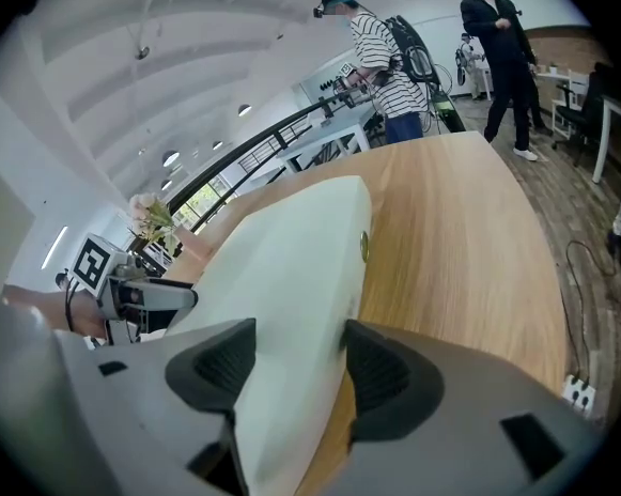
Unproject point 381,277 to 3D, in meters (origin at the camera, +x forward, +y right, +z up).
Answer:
(0.152, 0.070, -0.029)

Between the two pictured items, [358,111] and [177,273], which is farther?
[358,111]

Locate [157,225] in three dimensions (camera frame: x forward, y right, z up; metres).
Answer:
(0.378, -0.476, 0.068)

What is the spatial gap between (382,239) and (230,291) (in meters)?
0.169

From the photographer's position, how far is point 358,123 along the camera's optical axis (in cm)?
81.2

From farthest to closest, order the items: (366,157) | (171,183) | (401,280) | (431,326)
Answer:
1. (171,183)
2. (366,157)
3. (401,280)
4. (431,326)

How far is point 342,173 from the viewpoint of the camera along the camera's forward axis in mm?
356

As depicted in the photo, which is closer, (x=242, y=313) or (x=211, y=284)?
(x=242, y=313)

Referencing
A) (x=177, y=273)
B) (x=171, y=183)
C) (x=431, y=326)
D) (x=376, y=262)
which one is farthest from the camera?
(x=171, y=183)

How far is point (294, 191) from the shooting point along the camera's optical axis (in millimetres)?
433

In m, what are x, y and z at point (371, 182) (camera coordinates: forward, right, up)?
(0.271, 0.112, 0.119)

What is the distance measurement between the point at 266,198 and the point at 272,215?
0.343m

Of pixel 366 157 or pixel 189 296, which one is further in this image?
pixel 366 157

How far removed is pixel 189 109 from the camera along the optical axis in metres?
3.222

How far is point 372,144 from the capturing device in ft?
7.733

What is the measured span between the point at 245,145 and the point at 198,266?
1176mm

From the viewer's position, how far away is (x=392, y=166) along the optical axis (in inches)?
10.68

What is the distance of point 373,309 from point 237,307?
0.116 metres

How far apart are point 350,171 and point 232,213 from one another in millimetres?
558

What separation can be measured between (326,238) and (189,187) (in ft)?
3.925

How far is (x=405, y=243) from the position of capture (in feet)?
0.529

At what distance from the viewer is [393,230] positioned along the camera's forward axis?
0.180 m

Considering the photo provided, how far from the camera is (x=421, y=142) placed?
0.276 meters
